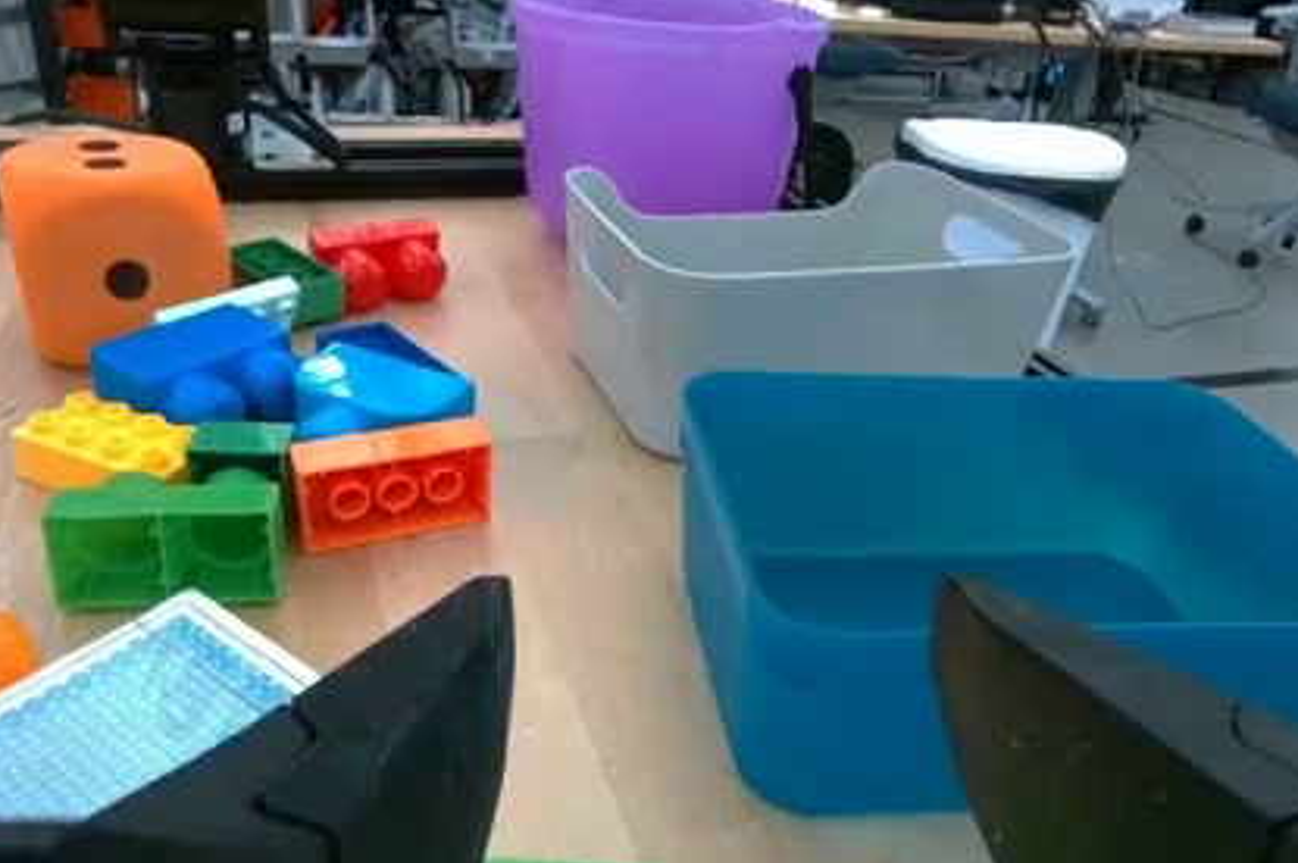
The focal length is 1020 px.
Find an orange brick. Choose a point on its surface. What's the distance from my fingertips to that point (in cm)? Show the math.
Where the fingertips would meet: pixel (719, 613), depth ≈ 10.9 cm
Orange brick: pixel (389, 483), depth ≈ 33.0 cm
Ahead = object depth − fingertip depth = 33.0 − 10.9 = 22.1 cm
Right of the fingertips ≈ -8.6 cm
Down from the fingertips ≈ -0.5 cm
Straight-line distance = √(ahead² + right² + down²) = √(22.1² + (-8.6)² + (-0.5)²) = 23.7 cm
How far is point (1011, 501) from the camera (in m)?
0.35
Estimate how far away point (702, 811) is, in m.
0.25
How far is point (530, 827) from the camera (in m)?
0.25
